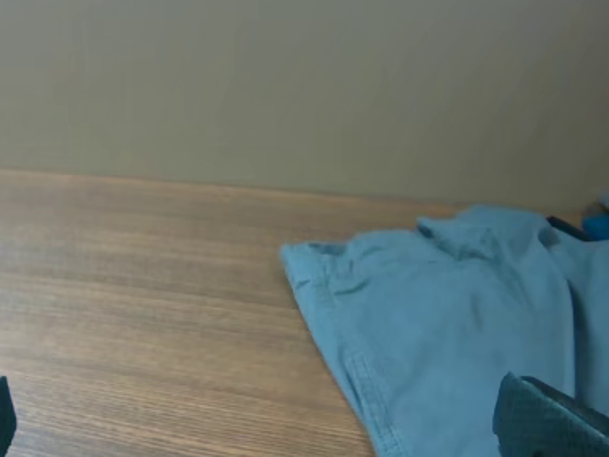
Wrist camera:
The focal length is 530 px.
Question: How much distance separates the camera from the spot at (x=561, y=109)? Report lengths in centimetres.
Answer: Around 57.0 centimetres.

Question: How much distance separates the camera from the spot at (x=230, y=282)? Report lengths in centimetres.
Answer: Looks like 45.7 centimetres.

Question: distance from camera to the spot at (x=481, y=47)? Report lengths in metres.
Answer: About 0.546 metres.

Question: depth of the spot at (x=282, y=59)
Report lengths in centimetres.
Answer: Its depth is about 56.8 centimetres.

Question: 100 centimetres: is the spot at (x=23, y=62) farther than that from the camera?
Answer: No.

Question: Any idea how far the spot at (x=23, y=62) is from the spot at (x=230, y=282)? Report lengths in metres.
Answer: Roughly 0.393 metres.

